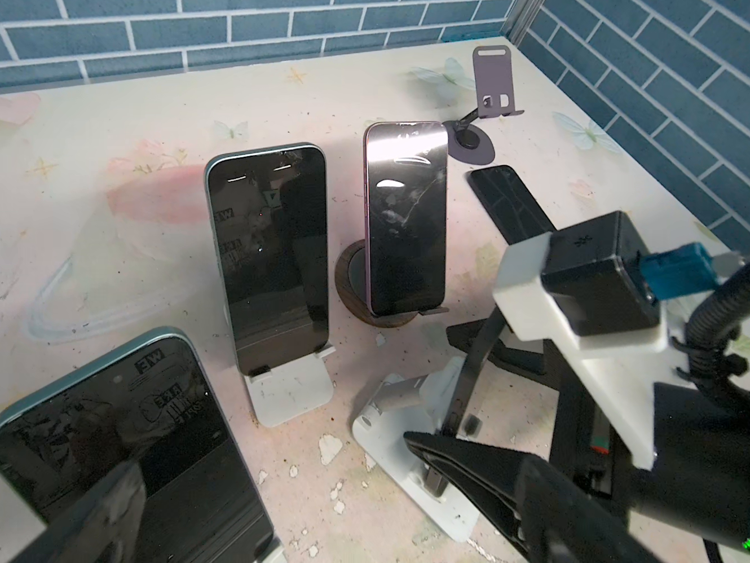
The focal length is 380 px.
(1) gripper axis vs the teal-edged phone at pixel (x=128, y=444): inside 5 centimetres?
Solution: No
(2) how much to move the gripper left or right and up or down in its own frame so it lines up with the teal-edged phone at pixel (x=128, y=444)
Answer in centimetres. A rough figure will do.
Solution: 8 left / 4 down
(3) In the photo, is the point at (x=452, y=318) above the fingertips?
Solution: Yes
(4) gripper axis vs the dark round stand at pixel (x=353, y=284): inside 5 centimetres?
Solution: No
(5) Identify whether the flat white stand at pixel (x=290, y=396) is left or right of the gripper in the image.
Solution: left
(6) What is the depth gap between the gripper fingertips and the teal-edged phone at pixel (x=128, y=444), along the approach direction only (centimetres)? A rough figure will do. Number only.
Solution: 4
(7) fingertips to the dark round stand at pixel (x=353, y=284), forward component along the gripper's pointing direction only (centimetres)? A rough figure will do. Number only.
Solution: 24
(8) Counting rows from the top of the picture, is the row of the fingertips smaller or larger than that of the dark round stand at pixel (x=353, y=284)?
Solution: Larger
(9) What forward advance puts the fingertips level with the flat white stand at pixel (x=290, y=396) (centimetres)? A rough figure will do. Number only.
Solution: 16
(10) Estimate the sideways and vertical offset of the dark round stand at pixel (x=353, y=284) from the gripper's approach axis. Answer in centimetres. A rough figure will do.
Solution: 2 right / 10 down
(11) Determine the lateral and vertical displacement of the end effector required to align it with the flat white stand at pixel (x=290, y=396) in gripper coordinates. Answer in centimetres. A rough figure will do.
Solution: 3 left / 15 down
